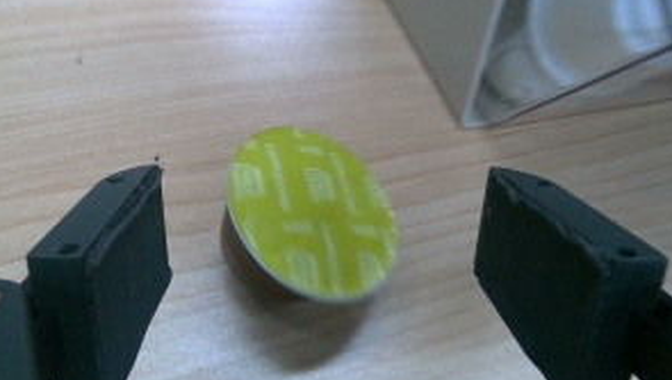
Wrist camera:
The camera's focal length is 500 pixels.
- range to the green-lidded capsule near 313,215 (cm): 12
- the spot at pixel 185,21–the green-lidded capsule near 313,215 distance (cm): 15
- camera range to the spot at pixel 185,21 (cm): 23
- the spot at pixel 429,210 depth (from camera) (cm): 18
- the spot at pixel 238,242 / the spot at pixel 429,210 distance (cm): 9
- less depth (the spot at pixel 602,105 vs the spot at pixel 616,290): spot at pixel 616,290
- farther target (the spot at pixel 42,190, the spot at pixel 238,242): spot at pixel 42,190
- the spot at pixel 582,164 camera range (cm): 21
